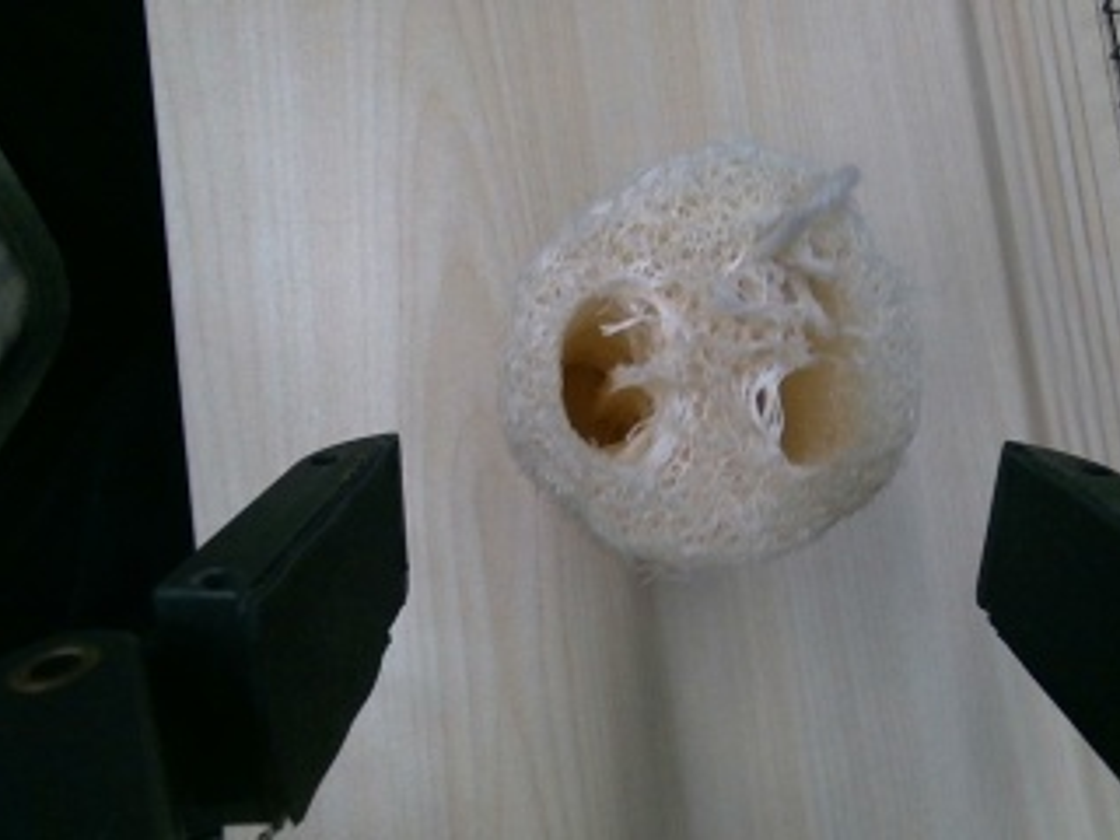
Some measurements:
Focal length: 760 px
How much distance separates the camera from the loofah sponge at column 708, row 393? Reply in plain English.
From the viewpoint of this photo, the loofah sponge at column 708, row 393 is 0.11 meters away.
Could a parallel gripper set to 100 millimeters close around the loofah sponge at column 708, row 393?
Yes
